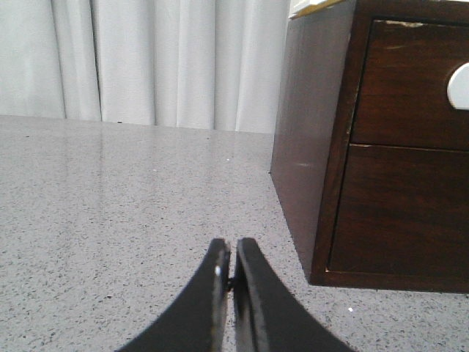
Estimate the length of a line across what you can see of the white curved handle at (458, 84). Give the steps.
Actual size ≈ 2.6 cm
Opposite edges: (458, 69), (458, 108)
Apparent size = 108 - 69 = 39 px
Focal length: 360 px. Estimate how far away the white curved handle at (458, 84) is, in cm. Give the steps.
Depth = focal length · actual size / apparent size = 360 · 2.6 / 39 = 24.0 cm
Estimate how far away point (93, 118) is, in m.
0.731
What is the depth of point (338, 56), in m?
0.246
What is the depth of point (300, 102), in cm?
35.6
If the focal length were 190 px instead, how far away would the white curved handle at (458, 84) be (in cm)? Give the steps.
Depth = focal length · actual size / apparent size = 190 · 2.6 / 39 = 12.7 cm
